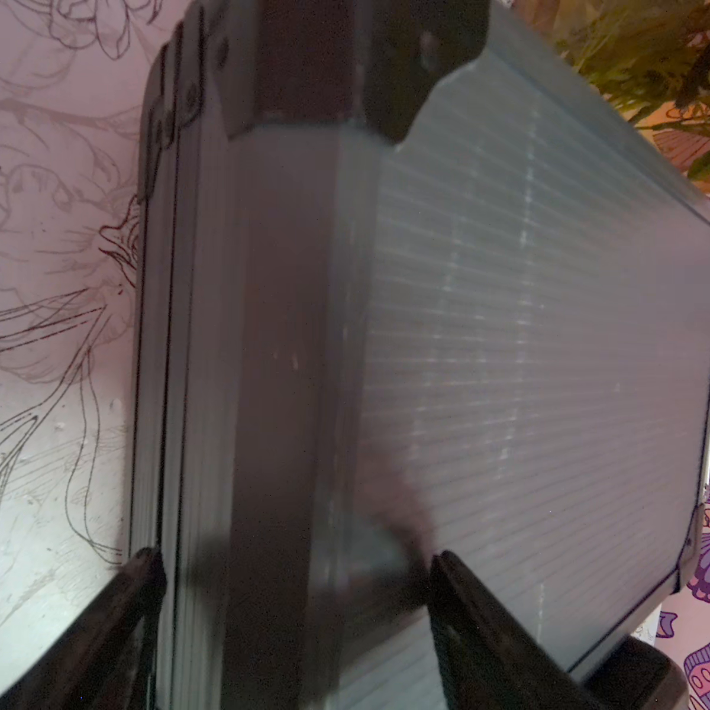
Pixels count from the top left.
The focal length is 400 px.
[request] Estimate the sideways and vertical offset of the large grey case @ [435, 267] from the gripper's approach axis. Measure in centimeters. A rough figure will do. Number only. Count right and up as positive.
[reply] (3, 6)
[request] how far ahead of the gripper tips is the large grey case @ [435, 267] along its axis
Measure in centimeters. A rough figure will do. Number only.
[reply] 2
